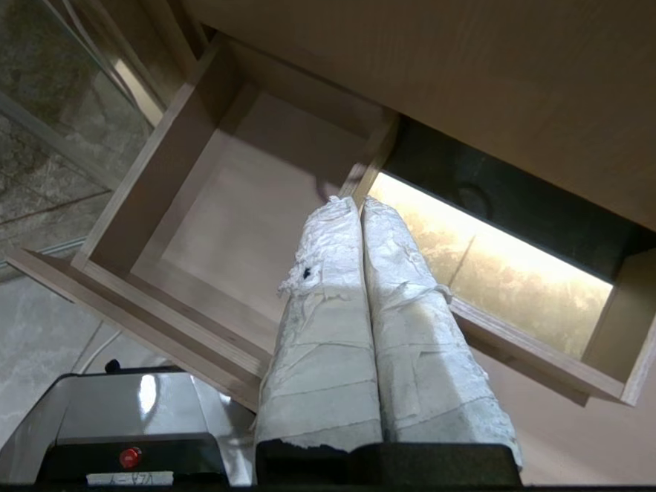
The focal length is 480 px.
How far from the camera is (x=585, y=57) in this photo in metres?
0.347

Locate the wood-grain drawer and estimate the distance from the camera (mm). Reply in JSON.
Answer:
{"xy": [151, 190], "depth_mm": 672}

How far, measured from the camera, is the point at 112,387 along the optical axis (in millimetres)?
697

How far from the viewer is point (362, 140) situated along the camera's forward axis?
0.736 metres

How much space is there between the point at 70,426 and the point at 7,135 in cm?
69.2

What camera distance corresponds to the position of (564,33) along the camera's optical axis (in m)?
0.337

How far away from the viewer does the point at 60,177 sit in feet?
3.305

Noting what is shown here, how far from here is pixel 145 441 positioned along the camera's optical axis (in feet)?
2.232

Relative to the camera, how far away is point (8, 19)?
110.7 centimetres

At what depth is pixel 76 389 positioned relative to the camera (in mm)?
697

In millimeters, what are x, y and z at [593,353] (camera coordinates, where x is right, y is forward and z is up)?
(356, 656, -144)

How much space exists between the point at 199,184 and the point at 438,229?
37.3 centimetres

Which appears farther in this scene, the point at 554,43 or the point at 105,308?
the point at 105,308

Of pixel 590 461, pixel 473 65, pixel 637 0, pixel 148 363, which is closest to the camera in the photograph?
pixel 637 0

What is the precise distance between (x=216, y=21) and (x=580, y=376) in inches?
23.62

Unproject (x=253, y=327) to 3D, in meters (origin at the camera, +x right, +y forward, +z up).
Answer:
(-0.108, 0.695, -0.118)

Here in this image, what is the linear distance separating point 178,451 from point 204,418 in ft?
0.185

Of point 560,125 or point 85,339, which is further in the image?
point 85,339
